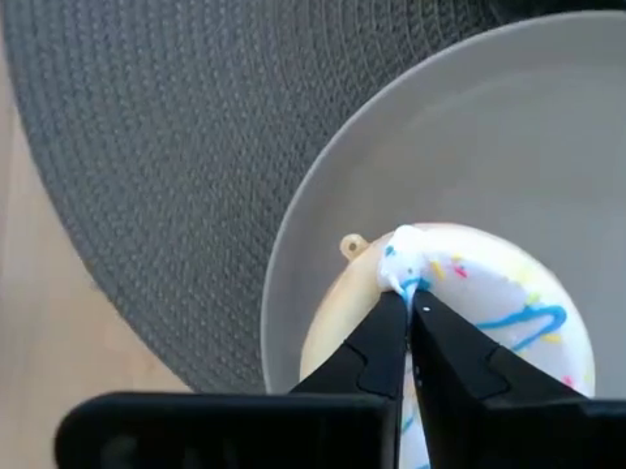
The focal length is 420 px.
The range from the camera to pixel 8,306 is 17.8 centimeters.
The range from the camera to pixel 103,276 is 16.8 centimeters.
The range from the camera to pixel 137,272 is 16.5 centimeters.
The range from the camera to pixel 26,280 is 17.5 centimeters.
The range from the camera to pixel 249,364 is 16.2 centimeters.
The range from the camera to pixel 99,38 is 15.8 centimeters.
